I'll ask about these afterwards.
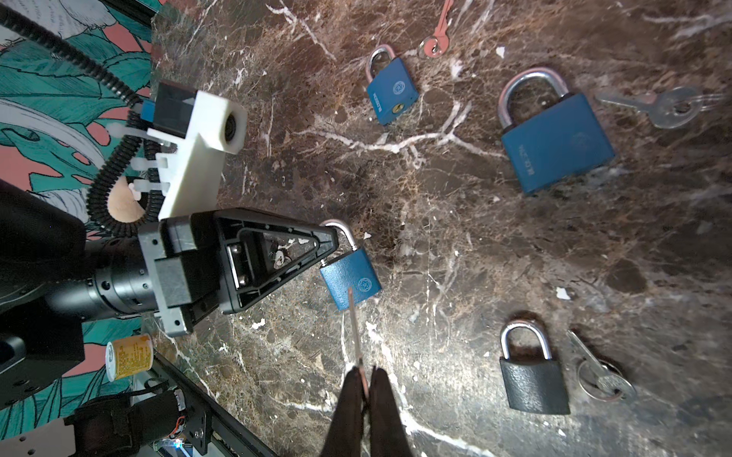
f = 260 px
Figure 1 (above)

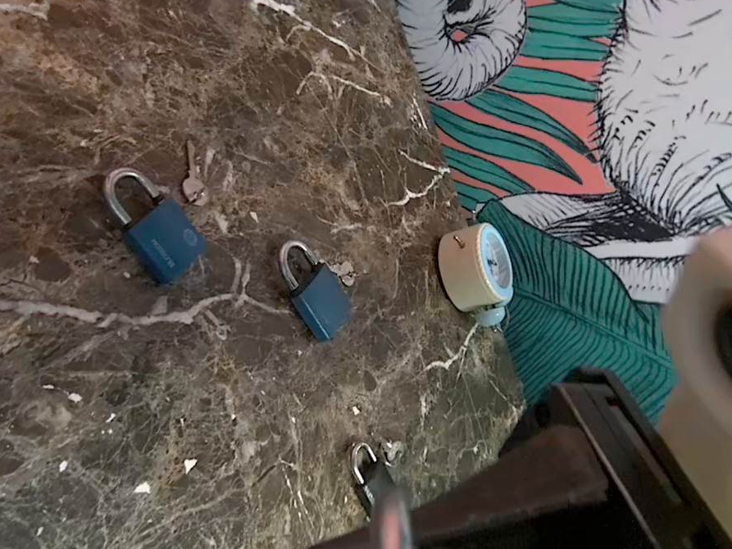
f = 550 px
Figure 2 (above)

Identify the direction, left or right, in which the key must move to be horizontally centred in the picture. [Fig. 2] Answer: Right.
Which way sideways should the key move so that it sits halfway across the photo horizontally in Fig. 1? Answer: Left.
